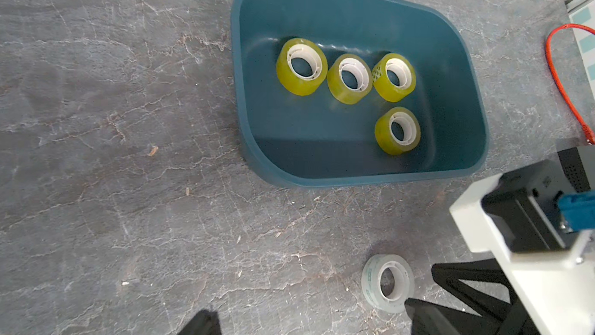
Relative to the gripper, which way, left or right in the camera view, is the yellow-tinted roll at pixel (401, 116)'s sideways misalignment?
right
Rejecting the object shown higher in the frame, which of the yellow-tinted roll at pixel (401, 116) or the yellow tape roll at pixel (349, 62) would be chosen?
the yellow-tinted roll
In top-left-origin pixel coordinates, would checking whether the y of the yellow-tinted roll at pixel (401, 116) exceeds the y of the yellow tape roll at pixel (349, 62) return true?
yes
